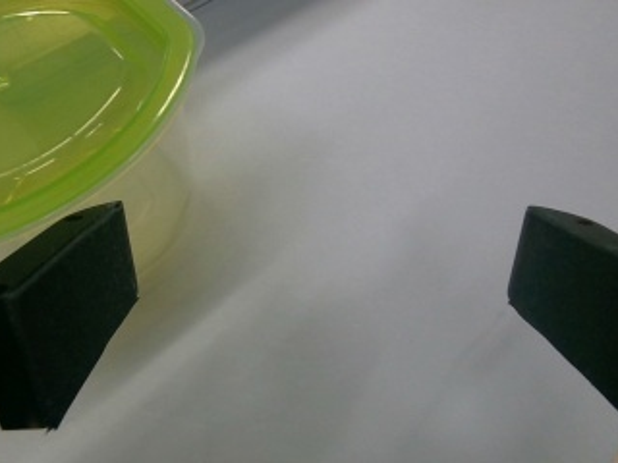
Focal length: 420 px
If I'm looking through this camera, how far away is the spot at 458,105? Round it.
0.18 m
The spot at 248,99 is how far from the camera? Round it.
0.19 m
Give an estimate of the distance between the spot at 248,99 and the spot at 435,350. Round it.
0.13 m
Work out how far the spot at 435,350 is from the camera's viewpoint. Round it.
0.13 m
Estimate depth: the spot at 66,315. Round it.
0.07 m
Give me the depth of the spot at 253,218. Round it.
0.16 m
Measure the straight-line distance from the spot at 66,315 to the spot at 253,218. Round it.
0.09 m
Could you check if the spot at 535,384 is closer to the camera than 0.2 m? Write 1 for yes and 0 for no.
1
